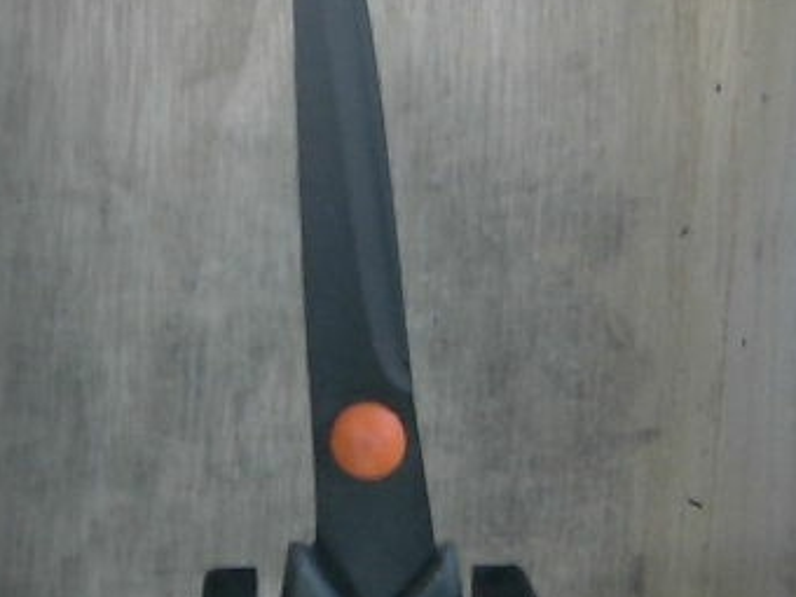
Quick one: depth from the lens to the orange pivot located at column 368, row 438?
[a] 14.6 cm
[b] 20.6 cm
a
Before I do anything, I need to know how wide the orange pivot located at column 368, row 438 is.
1.0 cm
